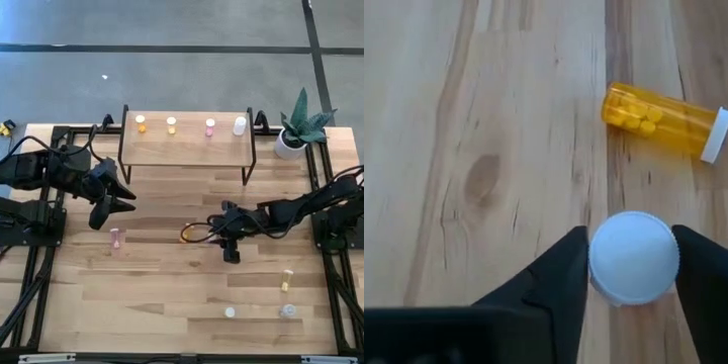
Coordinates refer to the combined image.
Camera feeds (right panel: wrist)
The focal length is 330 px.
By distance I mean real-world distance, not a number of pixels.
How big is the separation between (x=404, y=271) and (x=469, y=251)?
0.103 feet

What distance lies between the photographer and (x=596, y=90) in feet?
0.63

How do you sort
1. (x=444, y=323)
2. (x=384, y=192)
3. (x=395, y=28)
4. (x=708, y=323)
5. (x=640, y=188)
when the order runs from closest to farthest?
1. (x=444, y=323)
2. (x=708, y=323)
3. (x=640, y=188)
4. (x=384, y=192)
5. (x=395, y=28)

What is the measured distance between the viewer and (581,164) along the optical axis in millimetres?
173

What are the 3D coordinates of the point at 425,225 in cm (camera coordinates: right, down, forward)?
(-5.9, 2.2, 17.6)

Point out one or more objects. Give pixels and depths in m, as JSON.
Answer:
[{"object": "orange bottle", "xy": [663, 121], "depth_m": 0.159}]

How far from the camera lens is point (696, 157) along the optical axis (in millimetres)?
161

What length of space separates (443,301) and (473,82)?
126 millimetres

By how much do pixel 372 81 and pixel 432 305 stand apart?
146 millimetres

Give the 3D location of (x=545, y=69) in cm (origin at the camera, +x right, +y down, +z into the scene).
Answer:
(0.1, -6.9, 20.4)

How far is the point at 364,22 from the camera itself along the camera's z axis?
0.816ft

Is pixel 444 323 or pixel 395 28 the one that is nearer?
pixel 444 323

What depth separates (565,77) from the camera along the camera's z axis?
7.83 inches

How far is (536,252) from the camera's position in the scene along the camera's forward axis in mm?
159

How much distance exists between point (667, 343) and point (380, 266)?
138 mm

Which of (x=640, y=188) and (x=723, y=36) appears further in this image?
(x=723, y=36)

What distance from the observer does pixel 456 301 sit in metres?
0.16

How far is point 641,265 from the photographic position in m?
0.09
